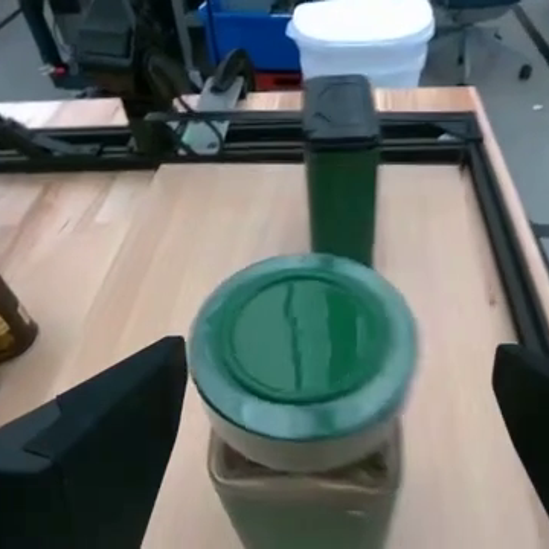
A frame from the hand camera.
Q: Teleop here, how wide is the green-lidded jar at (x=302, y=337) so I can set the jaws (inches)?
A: 1.6 inches
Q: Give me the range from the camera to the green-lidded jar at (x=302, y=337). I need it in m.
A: 0.094 meters
